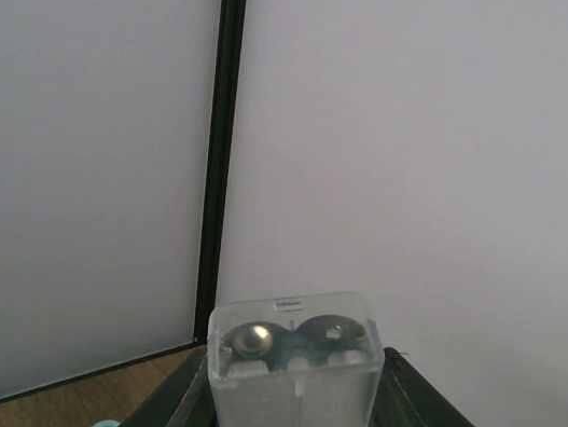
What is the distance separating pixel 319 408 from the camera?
80 mm

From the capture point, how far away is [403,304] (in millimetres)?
465

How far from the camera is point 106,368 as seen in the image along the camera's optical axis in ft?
2.51

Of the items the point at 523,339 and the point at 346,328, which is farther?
the point at 523,339

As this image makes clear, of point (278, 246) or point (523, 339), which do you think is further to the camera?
point (278, 246)

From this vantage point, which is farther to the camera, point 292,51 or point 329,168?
point 292,51

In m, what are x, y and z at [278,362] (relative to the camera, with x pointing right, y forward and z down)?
(-0.001, 0.075, 0.027)

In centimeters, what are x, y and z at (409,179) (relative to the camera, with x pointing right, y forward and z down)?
(13.3, 44.6, -3.6)

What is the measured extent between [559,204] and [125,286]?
2.191 ft

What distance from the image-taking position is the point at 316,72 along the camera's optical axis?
0.55 metres

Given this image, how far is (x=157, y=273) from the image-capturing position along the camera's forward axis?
780 millimetres

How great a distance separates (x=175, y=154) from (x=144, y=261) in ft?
0.66

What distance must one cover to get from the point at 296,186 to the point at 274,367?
528 mm

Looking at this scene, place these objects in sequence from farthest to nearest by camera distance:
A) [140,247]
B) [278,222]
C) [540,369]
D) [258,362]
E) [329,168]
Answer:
[140,247], [278,222], [329,168], [540,369], [258,362]

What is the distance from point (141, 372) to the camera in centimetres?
71.8

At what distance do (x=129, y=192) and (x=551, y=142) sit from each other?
1.937 ft

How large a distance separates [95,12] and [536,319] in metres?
0.63

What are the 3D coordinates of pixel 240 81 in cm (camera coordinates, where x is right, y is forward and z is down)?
(-7.1, 69.5, -21.7)

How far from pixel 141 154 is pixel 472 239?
0.51 meters

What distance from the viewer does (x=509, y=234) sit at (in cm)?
36.5

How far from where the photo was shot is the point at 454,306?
1.361 ft

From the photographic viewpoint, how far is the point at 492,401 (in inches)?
15.40

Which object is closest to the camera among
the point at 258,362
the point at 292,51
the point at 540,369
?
the point at 258,362
